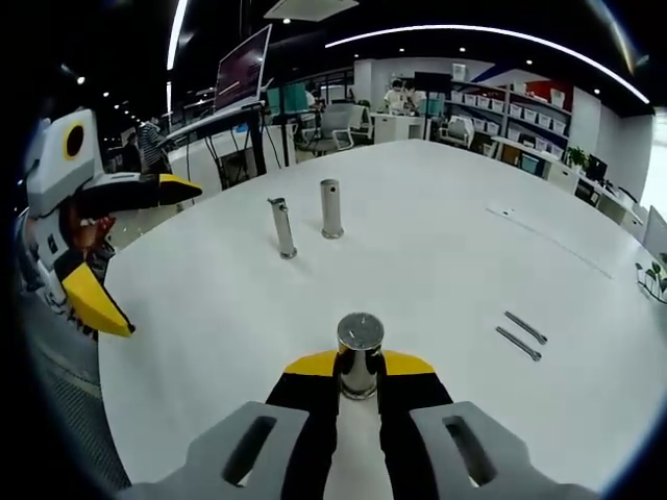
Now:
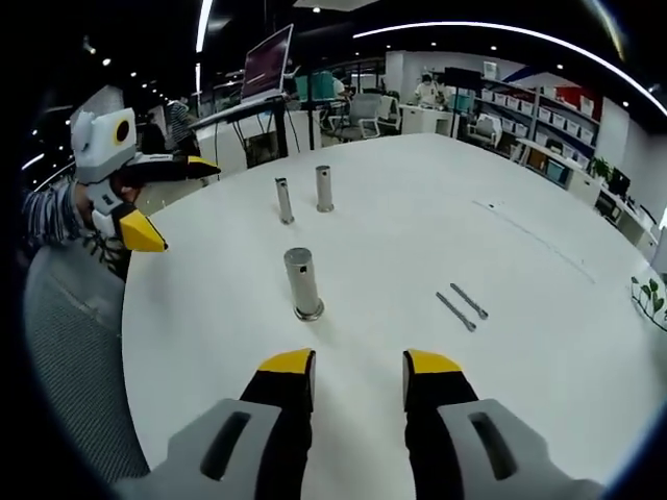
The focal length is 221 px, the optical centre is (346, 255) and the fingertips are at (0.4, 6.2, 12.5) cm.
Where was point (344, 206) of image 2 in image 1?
[352, 229]
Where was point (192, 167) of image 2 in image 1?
[165, 188]
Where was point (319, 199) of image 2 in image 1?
[325, 222]
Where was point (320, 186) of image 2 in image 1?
[327, 206]
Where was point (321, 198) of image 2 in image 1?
[328, 221]
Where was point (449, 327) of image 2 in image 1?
[516, 363]
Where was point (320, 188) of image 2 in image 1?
[327, 207]
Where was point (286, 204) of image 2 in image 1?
[285, 233]
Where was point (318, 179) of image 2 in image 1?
[324, 197]
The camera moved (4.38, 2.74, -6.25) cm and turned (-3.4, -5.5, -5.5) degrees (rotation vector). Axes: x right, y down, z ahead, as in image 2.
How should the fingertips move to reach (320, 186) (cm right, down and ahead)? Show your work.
Same point in image 1: (327, 206)
Lens distortion: small
Corrected for the turn = (327, 206) rotated by (3.4, 5.5, 5.5) degrees = (354, 192)
Parallax in x = 354 - 320 = 34 px
Pixels from centre = 354 - 346 = 8 px
Depth = (focal length × move right - pixels from centre × move ahead) / parallax = (221 × 4.38 - 8 × (-6.25)) / 34 = (967.98 - (-50)) / 34 = 1017.98 / 34 = 29.9 cm
Right of the camera ≈ -3.7 cm
Down from the camera ≈ -9.6 cm
From the fingertips = (right, down, depth) - fingertips = (-3.7, -9.6, 29.9) - (0.4, 6.2, 12.5) = (-4.1, -15.8, 17.4) cm
Between the fingers? no
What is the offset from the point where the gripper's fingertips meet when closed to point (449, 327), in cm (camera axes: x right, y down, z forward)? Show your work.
Same point in image 1: (516, 363)
Lens distortion: too large to triangulate
Depth by eye ≈ 17.2 cm
Right of the camera ≈ 9.0 cm
Down from the camera ≈ 6.3 cm
From the fingertips = (right, down, depth) - fingertips = (9.0, 6.3, 17.2) - (0.4, 6.2, 12.5) = (8.6, 0.1, 4.7) cm
Between the fingers? no
